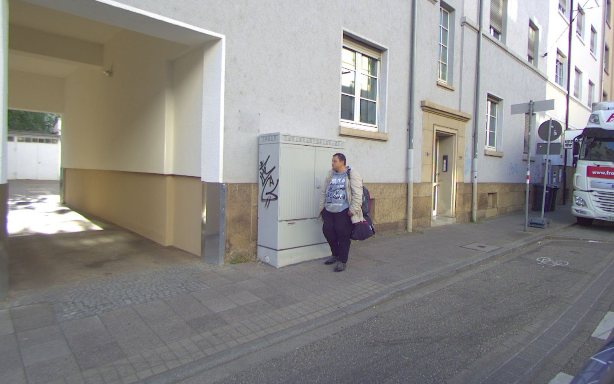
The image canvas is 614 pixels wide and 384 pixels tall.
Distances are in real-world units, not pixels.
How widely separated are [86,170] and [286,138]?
26.7 feet

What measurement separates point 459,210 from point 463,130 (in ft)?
7.07

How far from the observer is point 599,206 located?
34.2ft

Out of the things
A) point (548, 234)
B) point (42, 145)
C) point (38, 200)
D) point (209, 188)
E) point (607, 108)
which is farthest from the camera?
point (42, 145)

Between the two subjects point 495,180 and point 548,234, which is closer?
point 548,234

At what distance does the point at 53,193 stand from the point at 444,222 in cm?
1605

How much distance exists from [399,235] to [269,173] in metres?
3.60

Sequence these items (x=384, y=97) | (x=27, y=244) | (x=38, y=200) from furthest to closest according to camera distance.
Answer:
1. (x=38, y=200)
2. (x=384, y=97)
3. (x=27, y=244)

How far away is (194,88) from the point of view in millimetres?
5622

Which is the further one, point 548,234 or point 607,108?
point 607,108

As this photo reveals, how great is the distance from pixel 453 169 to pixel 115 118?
8.58 meters

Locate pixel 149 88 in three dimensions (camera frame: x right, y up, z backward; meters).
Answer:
(-2.89, 1.84, -6.67)

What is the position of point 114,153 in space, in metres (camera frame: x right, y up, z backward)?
(-4.38, 0.86, -8.31)

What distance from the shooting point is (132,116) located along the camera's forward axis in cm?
737

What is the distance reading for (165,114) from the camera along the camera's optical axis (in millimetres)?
6129

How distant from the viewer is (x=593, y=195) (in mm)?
10520

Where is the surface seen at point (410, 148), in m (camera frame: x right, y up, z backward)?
(2.36, 0.96, -8.22)

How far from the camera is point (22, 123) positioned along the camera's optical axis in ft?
117

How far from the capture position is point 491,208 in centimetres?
1198

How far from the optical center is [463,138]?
10101 mm

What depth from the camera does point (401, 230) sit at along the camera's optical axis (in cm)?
816

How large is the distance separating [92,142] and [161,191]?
462 centimetres

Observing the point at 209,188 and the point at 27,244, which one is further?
the point at 27,244
